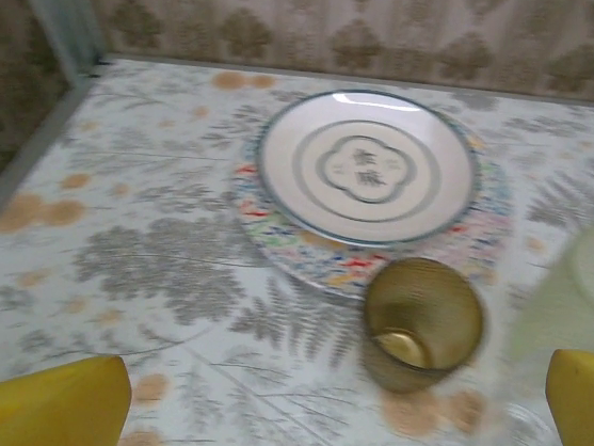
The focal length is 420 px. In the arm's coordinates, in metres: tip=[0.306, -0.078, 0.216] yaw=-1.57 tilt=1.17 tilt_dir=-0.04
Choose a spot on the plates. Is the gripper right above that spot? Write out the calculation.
Plates: pixel (356, 164)
Spot straight below the gripper: below the image
Offset right in the image ≈ 0.040 m
Offset up in the image ≈ 0.265 m
Image right, in the arm's axes = (cos(yaw), sin(yaw)) = (cos(-1.57), sin(-1.57)) = (0.001, -1.000)
Image up, in the arm's axes = (-sin(yaw), cos(yaw)) = (1.000, 0.001)
Move = offset right × image right + offset up × image up = 0.040 × (0.001, -1.000) + 0.265 × (1.000, 0.001) = (0.265, -0.040) m
New position = tip + move = (0.306, -0.078) + (0.265, -0.040) = (0.571, -0.118) m
Length of the move = √(0.265² + (-0.040)²) = 0.268 m
Lined up (within 0.02 m)? 0.268 ≥ 0.02, so no
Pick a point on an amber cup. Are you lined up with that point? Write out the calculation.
Amber cup: pixel (422, 322)
Spot straight below the gripper: below the image
Offset right in the image ≈ 0.081 m
Offset up in the image ≈ 0.106 m
Image right, in the arm's axes = (cos(yaw), sin(yaw)) = (cos(-1.57), sin(-1.57)) = (0.001, -1.000)
Image up, in the arm's axes = (-sin(yaw), cos(yaw)) = (1.000, 0.001)
Move = offset right × image right + offset up × image up = 0.081 × (0.001, -1.000) + 0.106 × (1.000, 0.001) = (0.106, -0.081) m
New position = tip + move = (0.306, -0.078) + (0.106, -0.081) = (0.412, -0.159) m
Length of the move = √(0.106² + (-0.081)²) = 0.133 m
Lined up (within 0.02 m)? 0.133 ≥ 0.02, so no
